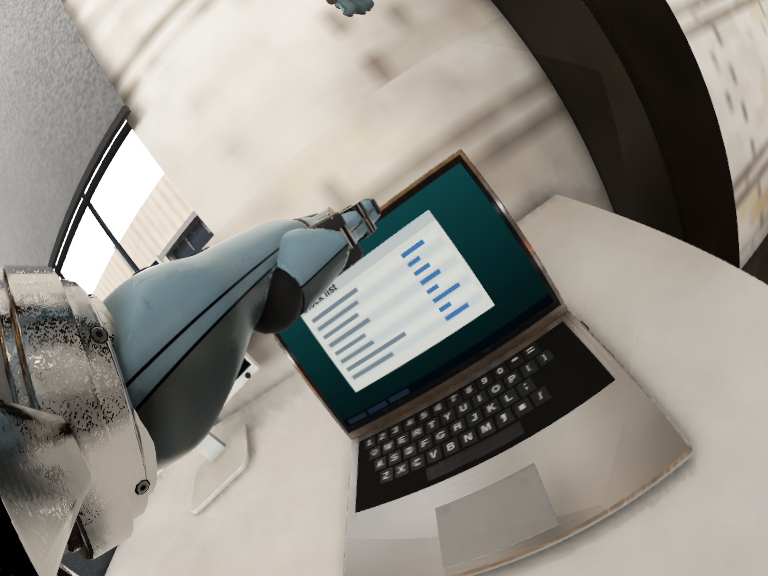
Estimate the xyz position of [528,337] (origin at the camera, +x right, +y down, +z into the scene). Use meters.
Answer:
(0.168, 0.057, 0.343)

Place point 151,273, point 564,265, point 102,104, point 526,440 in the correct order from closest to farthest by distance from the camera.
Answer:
point 151,273 → point 526,440 → point 564,265 → point 102,104

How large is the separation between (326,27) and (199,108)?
1.017 ft

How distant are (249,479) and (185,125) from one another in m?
0.739

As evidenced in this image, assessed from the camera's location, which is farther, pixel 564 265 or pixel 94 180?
pixel 94 180

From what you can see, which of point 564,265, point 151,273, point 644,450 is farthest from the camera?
point 564,265

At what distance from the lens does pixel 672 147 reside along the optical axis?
0.340m

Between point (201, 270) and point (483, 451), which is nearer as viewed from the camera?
point (201, 270)

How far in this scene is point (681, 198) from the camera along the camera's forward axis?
1.226 ft

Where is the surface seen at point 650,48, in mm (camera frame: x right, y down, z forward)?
(423, -380, 275)

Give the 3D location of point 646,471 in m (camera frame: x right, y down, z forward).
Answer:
(0.187, 0.131, 0.146)

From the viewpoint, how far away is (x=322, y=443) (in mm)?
465

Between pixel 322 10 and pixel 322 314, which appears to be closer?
pixel 322 314

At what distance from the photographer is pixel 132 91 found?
484 millimetres

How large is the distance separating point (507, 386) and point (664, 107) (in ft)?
1.676

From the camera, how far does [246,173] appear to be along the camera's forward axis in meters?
0.587

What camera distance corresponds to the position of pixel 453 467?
0.271 m

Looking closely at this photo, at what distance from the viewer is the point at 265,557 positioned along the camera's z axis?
311mm

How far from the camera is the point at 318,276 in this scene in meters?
0.118

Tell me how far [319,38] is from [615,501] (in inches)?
30.39

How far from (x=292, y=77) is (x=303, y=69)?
0.087ft

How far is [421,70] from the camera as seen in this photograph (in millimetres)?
512

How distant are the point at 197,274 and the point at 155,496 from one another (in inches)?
46.87
